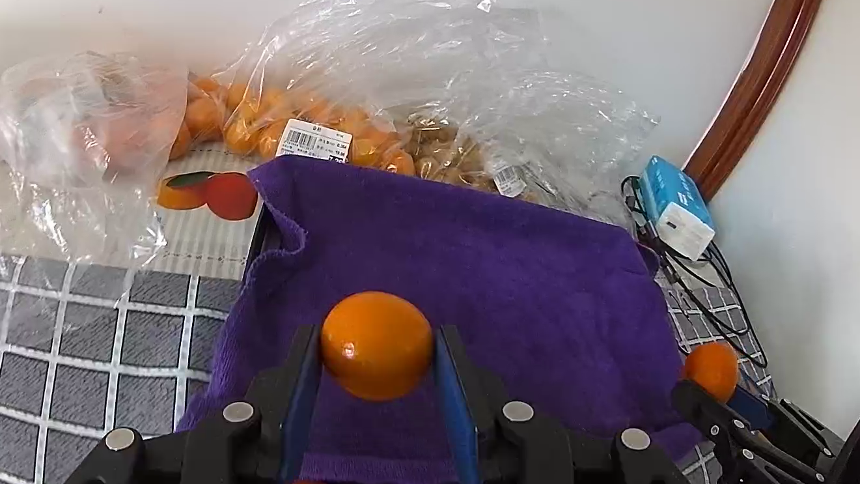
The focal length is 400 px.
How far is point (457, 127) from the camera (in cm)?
36.0
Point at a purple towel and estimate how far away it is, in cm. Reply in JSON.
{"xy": [554, 300], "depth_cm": 29.7}
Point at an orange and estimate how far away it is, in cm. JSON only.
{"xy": [377, 341], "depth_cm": 10.5}
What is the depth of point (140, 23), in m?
0.304
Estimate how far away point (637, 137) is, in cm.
34.1
